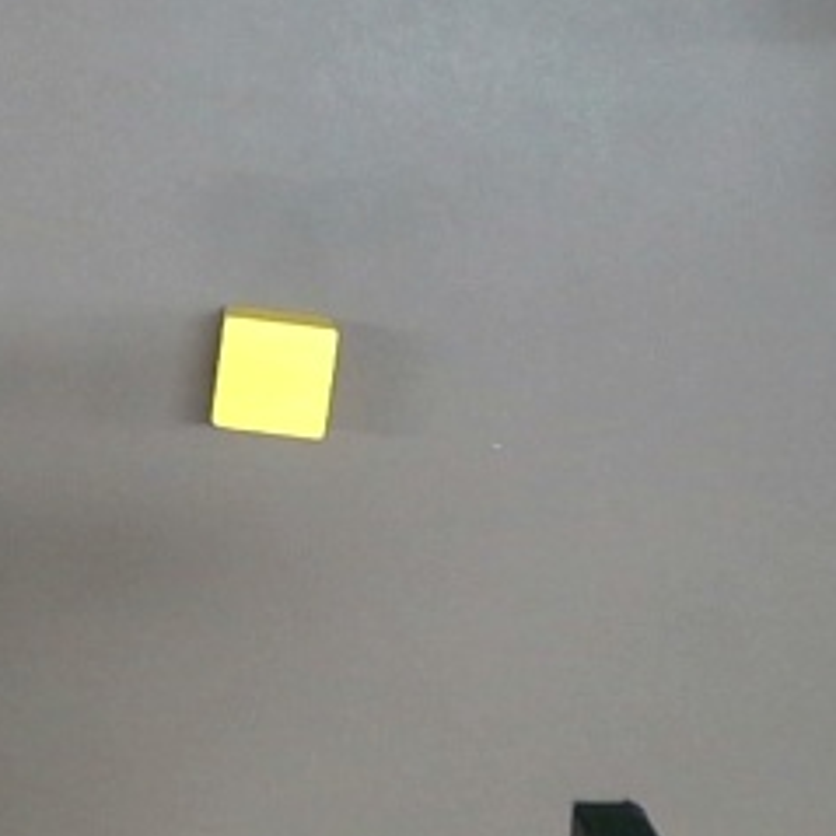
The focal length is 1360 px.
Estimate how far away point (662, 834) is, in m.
0.669
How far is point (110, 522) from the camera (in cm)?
65.0
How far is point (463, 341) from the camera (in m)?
0.636
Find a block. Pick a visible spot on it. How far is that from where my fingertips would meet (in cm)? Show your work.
Where the fingertips would meet: pixel (174, 830), depth ~ 16.4 cm
Block: pixel (278, 376), depth ~ 59.0 cm
Forward = object depth - fingertip depth = 59.0 - 16.4 = 42.6 cm
Right of the fingertips ~ 1.7 cm
Down from the fingertips ~ -4.3 cm
Total distance = sqrt(forward**2 + right**2 + down**2) = sqrt(42.6**2 + 1.7**2 + (-4.3)**2) = 42.9 cm
